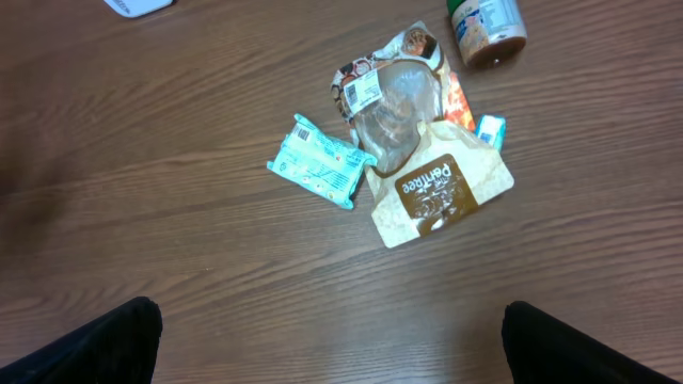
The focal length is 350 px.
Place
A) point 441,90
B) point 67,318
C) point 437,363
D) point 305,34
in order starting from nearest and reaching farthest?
1. point 441,90
2. point 437,363
3. point 305,34
4. point 67,318

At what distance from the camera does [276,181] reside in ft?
1.474

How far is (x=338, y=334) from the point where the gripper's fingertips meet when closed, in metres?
0.351

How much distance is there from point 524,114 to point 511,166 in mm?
63

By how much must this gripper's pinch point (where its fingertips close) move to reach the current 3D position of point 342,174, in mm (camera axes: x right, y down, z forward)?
(4, -54, 312)

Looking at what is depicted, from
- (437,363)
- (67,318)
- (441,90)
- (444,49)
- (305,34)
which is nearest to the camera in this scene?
(441,90)

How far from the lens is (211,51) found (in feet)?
1.588

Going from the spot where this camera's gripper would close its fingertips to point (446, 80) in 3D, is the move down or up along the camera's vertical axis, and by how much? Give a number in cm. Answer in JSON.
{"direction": "up", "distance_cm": 14.9}

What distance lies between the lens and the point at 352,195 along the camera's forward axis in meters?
0.428

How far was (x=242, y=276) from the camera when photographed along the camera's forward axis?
44.8 cm

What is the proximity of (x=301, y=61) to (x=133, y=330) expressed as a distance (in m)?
0.426

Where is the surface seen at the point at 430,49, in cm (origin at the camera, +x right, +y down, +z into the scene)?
(9.7, -14.9, 36.5)

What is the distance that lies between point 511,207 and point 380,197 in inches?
5.90

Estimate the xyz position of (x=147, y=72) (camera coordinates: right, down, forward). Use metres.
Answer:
(-0.278, -0.173, 0.502)

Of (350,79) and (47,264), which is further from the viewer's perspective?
(47,264)

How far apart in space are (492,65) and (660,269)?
0.920ft

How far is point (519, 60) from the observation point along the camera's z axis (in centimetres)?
40.4

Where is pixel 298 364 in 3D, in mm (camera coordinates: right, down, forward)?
(-50, 214, 424)

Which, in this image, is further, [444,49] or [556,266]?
[444,49]

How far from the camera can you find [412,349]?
1.311 feet

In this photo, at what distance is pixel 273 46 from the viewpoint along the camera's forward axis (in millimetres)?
467

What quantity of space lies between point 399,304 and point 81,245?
1.501ft

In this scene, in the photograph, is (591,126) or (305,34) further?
(305,34)

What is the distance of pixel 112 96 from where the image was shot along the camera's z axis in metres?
0.510

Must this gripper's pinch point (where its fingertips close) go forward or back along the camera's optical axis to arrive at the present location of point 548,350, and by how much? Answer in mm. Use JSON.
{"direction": "back", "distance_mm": 20}

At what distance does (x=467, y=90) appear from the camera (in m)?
0.413

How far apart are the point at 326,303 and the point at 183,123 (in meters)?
0.314
